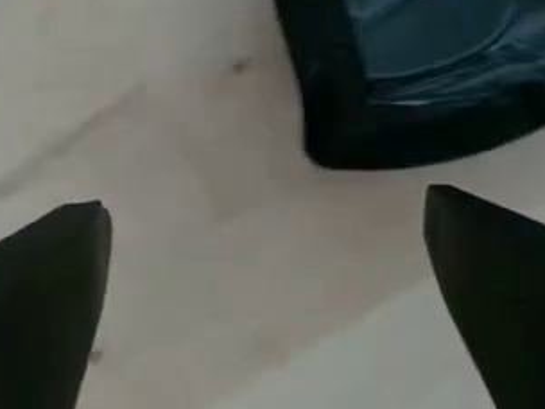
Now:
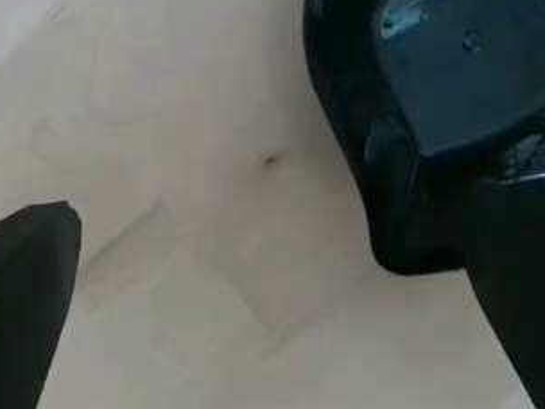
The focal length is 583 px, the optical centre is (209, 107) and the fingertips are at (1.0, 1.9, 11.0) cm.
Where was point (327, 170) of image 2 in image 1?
[281, 82]
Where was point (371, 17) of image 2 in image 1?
out of view
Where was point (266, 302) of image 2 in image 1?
[215, 183]
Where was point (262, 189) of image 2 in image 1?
[225, 89]
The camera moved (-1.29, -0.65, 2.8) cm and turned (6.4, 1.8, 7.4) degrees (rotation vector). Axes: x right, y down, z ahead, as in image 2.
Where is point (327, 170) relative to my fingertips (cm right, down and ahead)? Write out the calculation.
Match in image 1: (281, 82)
Lens distortion: small
Corrected for the turn = (281, 82) rotated by (-6.4, -1.8, -7.4) degrees = (263, 139)
Disparity in x = 263 - 327 = -64 px
Pixels from centre = 263 - 209 = 54 px
Depth = (focal length * move right - pixels from centre * move ahead) / disparity = (583 * (-1.29) - 54 * 2.8) / (-64) = (-752.07 - 151.2) / (-64) = -903.27 / (-64) = 14.1 cm
Right of the camera = (x - centre x) * depth / focal length = (327 - 209) * 14.1 / 583 = 2.9 cm
Down from the camera = (y - centre y) * depth / focal length = (170 - 107) * 14.1 / 583 = 1.5 cm
Offset = (right, down, depth) - fingertips = (2.9, 1.5, 14.1) - (1.0, 1.9, 11.0) = (1.9, -0.4, 3.1) cm
Would closing now pinch that exact spot? no
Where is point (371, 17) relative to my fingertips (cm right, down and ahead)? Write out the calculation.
Match in image 1: out of view, so can't triangulate
Depth ~ 11.7 cm
Right of the camera = (x - centre x) * depth / focal length = (371 - 209) * 11.7 / 583 = 3.3 cm
Down from the camera = (y - centre y) * depth / focal length = (17 - 107) * 11.7 / 583 = -1.8 cm
Offset = (right, down, depth) - fingertips = (3.3, -1.8, 11.7) - (1.0, 1.9, 11.0) = (2.3, -3.7, 0.7) cm
Would closing now pinch that exact spot? no
